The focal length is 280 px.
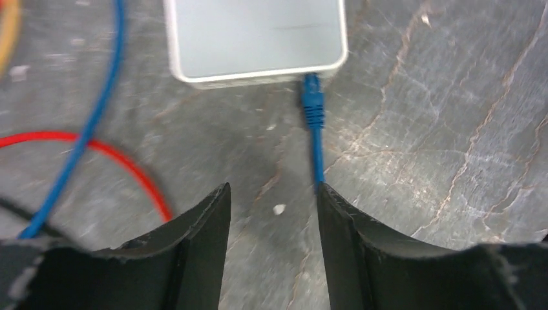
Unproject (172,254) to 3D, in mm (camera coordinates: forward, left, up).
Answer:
(64, 24, -23)

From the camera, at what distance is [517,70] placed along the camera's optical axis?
0.18 m

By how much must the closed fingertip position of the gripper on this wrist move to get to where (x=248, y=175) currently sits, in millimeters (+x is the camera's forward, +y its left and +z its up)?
(40, 18, 5)

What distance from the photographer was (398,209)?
18.7 centimetres

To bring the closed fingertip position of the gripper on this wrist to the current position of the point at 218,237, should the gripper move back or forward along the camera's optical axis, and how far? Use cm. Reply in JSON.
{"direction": "back", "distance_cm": 3.8}

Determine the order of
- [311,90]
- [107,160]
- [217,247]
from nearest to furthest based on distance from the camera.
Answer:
[217,247] < [311,90] < [107,160]

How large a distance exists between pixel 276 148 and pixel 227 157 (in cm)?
3.4

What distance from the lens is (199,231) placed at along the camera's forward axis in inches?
3.34

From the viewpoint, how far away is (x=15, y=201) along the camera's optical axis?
0.20 m

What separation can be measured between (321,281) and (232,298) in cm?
6.3

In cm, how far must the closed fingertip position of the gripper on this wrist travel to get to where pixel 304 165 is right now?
4.5

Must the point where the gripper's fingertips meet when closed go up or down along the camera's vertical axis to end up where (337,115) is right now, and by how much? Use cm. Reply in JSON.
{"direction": "up", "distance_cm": 4.5}

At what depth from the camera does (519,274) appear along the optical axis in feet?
0.10

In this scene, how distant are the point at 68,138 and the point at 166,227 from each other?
0.504 ft

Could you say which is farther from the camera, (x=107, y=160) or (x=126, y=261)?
(x=107, y=160)

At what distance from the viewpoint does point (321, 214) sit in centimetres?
13.4

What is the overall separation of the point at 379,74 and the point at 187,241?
0.16 meters

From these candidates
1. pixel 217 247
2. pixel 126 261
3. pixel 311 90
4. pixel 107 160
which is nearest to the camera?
pixel 126 261

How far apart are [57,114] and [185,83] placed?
0.09 m

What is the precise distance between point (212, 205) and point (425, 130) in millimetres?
149

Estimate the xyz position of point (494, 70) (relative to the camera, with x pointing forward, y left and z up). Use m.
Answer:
(0.182, -0.141, 0.057)

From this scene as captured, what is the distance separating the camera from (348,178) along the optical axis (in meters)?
0.19

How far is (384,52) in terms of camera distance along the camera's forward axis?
0.602 feet

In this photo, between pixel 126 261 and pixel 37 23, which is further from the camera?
pixel 37 23

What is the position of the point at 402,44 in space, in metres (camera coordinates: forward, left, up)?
(0.183, -0.081, 0.074)

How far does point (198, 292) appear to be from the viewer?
0.08 meters

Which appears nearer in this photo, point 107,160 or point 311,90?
point 311,90
